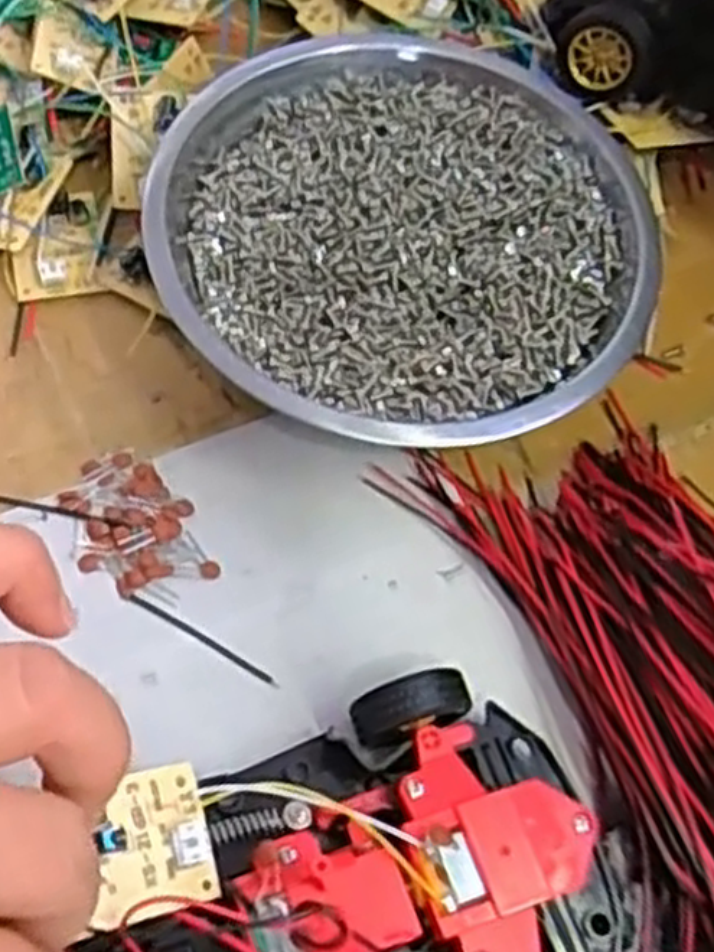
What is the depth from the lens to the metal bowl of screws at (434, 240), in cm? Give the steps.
Edge pixels: (141, 234), (660, 234)
Physical size parallel to the image plane ≈ 15.9 cm
Size in pixels = 660 - 141 = 519 px
Focal length ≈ 1090 px
Distance from the camera = focal length · physical size / size in pixels = 1090 · 15.9 / 519 = 33.4 cm
